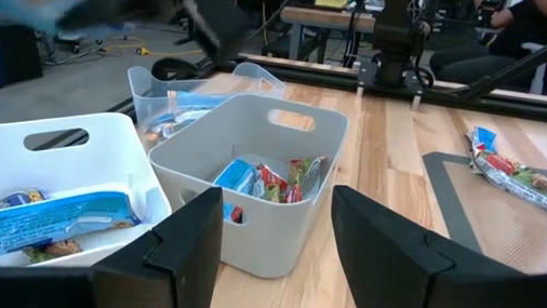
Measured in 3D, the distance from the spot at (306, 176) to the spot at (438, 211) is 14.9cm.
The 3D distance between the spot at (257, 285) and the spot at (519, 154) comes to 46.2cm.
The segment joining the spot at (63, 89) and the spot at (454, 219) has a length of 314.2cm.
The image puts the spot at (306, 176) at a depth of 38.2cm.
